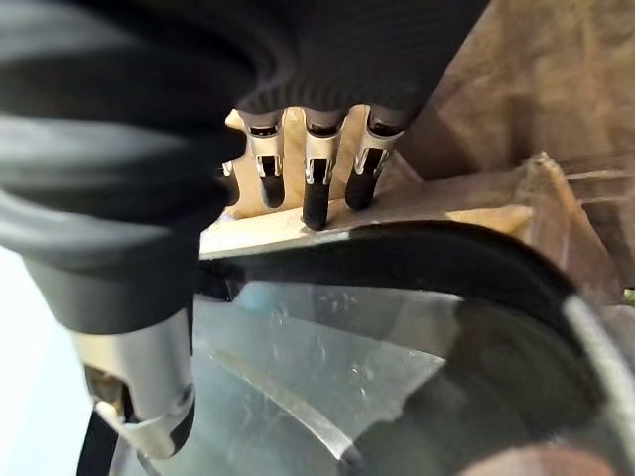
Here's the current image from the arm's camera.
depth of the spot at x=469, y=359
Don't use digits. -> One hundred twelve millimetres.
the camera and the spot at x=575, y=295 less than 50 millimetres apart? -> No.
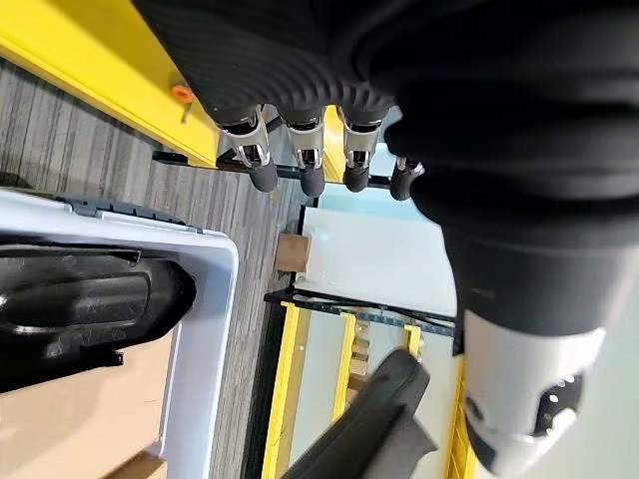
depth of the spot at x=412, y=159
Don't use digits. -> Sixty-six millimetres.
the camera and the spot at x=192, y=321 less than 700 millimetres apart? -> Yes.
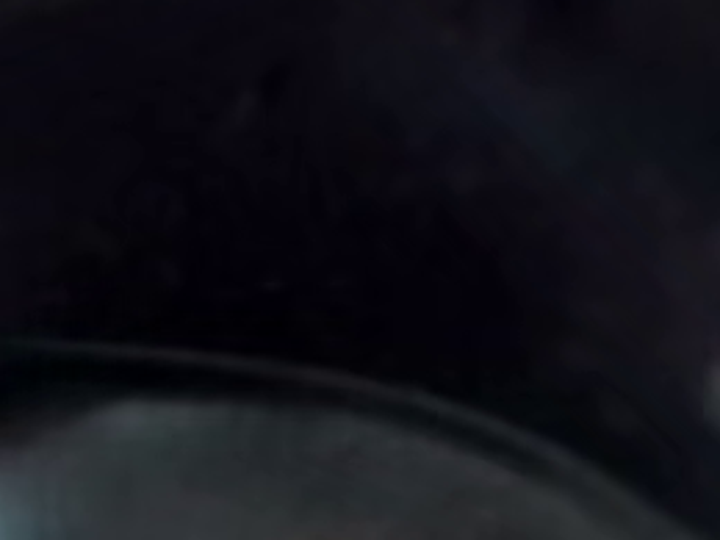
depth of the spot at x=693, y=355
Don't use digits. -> Ninety-three millimetres.
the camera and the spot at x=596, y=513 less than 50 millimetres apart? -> No.
